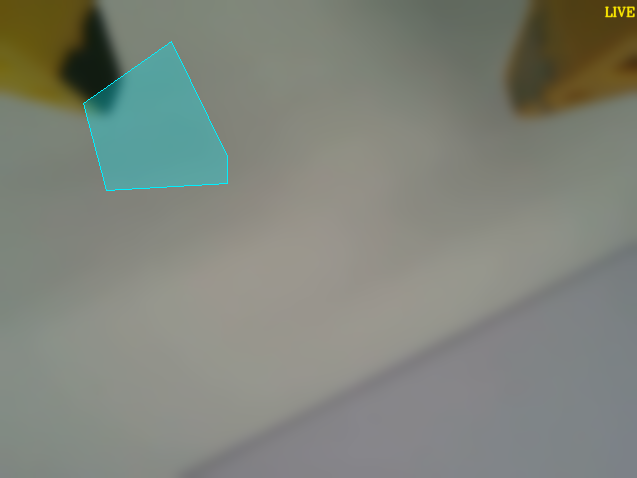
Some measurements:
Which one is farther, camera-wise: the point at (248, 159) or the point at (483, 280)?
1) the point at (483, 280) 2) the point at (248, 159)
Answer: 1) the point at (483, 280)
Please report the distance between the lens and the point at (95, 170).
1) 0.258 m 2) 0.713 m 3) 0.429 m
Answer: 1) 0.258 m
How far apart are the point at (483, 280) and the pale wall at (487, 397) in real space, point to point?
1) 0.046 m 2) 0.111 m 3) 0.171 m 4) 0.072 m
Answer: 3) 0.171 m
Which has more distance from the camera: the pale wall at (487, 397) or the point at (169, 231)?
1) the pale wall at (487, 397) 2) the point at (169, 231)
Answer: 1) the pale wall at (487, 397)
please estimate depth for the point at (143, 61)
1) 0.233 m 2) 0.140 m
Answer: 1) 0.233 m
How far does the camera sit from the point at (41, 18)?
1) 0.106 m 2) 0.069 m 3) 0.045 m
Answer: 2) 0.069 m
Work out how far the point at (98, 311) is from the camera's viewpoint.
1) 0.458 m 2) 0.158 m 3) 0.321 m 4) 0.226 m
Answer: 3) 0.321 m
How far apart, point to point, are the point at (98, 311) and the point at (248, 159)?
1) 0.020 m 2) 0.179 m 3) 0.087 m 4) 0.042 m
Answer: 2) 0.179 m
